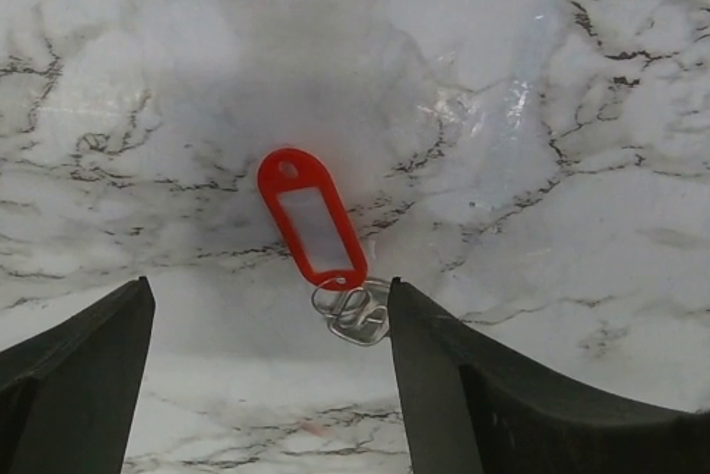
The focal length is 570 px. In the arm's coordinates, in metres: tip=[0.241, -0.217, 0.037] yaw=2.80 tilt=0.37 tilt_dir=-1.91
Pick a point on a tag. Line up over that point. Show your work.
Tag: pixel (297, 189)
Where the gripper would land: (272, 246)
Offset right in the image: about 0.007 m
Offset up in the image: about 0.021 m
Image right, in the arm's axes = (cos(yaw), sin(yaw)) = (cos(2.80), sin(2.80)) = (-0.942, 0.335)
Image up, in the arm's axes = (-sin(yaw), cos(yaw)) = (-0.335, -0.942)
Move = offset right * image right + offset up * image up = 0.007 * (-0.942, 0.335) + 0.021 * (-0.335, -0.942) = (-0.014, -0.017) m
Goal = tip + move = (0.241, -0.217) + (-0.014, -0.017) = (0.227, -0.234) m
Length of the move = sqrt((-0.014)^2 + (-0.017)^2) = 0.022 m
Lined up before moving (within 0.02 m)? 0.022 >= 0.02, so no
